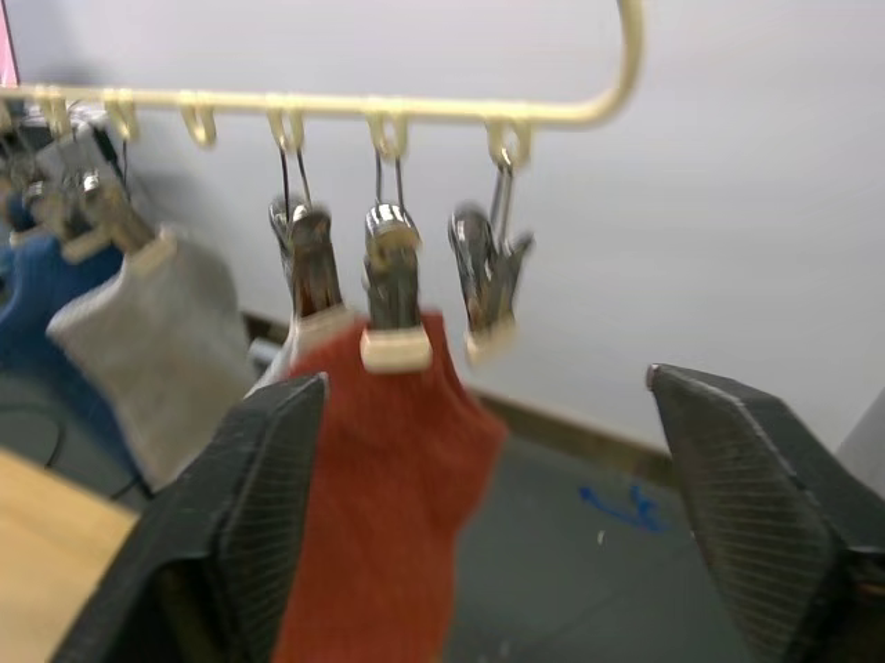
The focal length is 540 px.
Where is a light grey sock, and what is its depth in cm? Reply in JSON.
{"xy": [158, 337], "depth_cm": 28.2}
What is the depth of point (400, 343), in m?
0.198
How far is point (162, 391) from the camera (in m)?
0.298
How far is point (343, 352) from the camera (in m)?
0.203
